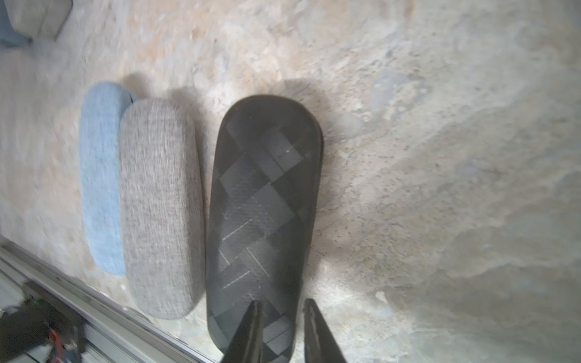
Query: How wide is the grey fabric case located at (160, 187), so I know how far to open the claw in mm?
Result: 64
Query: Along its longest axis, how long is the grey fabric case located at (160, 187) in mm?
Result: 156
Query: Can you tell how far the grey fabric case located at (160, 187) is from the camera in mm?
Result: 143
